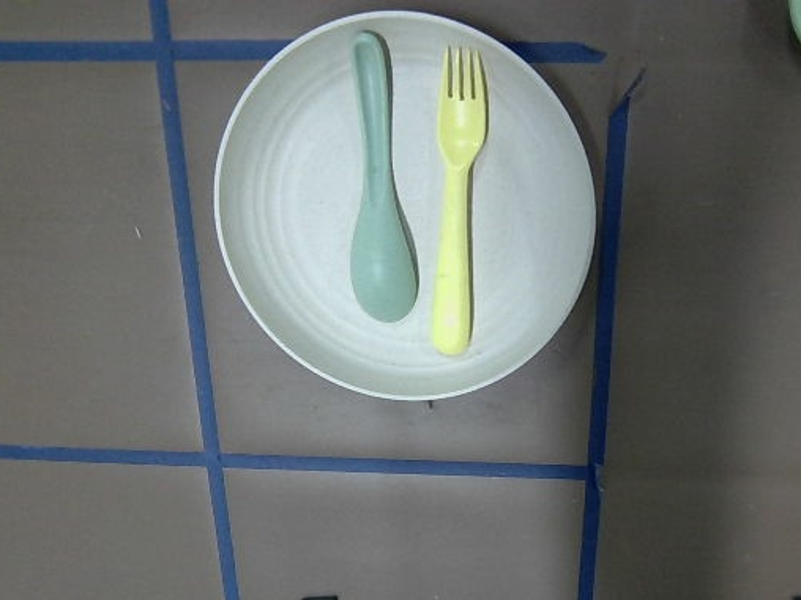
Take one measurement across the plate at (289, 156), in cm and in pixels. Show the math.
Actual size ≈ 20.2 cm
Edges: (215, 205), (593, 205)
Size in pixels = 593 - 215 = 378 px
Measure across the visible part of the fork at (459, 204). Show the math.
Actual size ≈ 16.3 cm
Edges: (456, 355), (463, 49)
Size in pixels = √((463 - 456)² + (355 - 49)²) = 306 px
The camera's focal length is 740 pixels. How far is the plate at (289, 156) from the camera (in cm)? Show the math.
Distance = focal length × actual size / size in pixels = 740 × 20.2 / 378 = 39.5 cm
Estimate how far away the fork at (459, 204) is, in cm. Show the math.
Distance = focal length × actual size / size in pixels = 740 × 16.3 / 306 = 39.4 cm
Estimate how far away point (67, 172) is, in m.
0.416
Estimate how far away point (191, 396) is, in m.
0.460
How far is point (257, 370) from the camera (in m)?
0.453
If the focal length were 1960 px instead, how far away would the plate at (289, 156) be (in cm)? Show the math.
Distance = focal length × actual size / size in pixels = 1960 × 20.2 / 378 = 104.7 cm
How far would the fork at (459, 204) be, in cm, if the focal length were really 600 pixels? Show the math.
Distance = focal length × actual size / size in pixels = 600 × 16.3 / 306 = 32.0 cm
